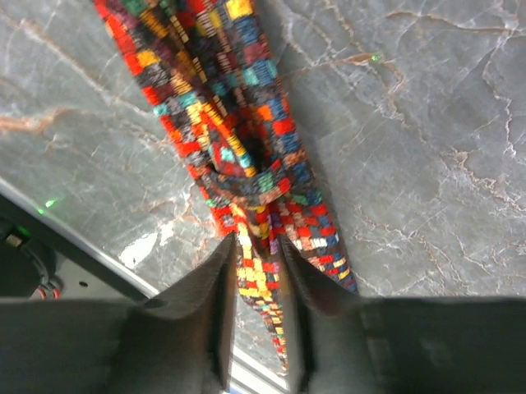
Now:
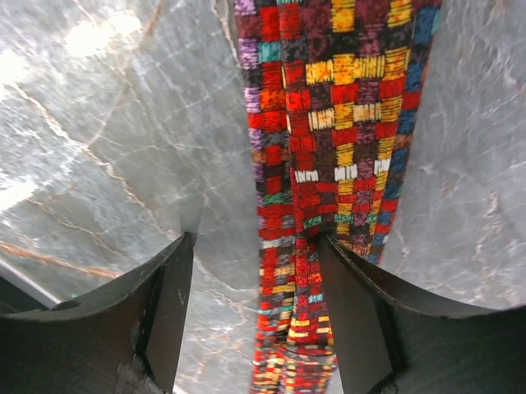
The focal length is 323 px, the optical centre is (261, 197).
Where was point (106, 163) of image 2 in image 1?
out of view
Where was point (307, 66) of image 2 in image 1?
out of view
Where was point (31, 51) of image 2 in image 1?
out of view
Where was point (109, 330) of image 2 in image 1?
on the gripper
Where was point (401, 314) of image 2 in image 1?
on the gripper
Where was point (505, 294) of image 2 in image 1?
out of view
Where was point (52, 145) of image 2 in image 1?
out of view
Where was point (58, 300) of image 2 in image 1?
[8, 185]
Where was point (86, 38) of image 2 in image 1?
out of view
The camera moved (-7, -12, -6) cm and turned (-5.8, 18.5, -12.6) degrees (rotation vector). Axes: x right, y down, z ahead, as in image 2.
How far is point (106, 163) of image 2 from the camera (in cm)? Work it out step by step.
Match in image 1: out of view, so can't triangulate
Depth ≈ 12.0 cm
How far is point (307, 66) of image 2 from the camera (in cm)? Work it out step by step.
Match in image 1: out of view, so can't triangulate
Depth ≈ 9.3 cm
